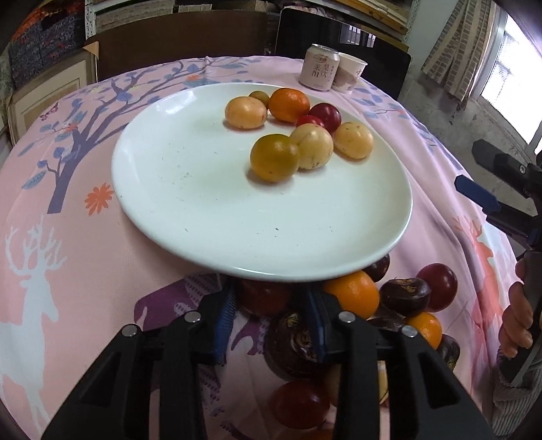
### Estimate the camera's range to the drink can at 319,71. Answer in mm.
317 millimetres.

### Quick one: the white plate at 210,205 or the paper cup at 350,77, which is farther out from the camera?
The paper cup.

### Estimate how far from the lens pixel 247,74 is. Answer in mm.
332 millimetres.

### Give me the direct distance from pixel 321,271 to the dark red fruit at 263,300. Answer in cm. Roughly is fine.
3 centimetres.

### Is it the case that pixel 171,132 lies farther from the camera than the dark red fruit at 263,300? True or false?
True.

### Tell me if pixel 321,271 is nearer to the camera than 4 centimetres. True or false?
False.

